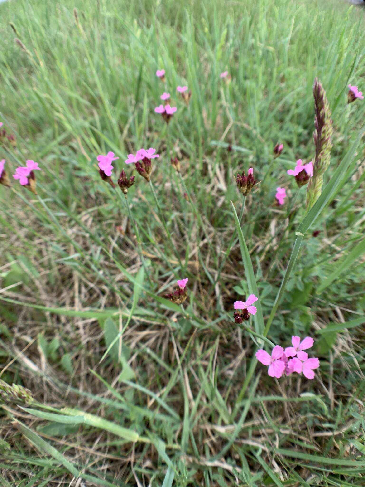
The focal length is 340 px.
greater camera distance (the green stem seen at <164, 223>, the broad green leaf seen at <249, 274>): green stem
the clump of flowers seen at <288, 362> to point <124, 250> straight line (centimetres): 23.8
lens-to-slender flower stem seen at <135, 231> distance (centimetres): 28.5
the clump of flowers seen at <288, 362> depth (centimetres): 22.7
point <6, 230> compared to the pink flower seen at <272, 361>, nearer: pink flower seen at <272, 361>
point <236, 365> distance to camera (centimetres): 32.1
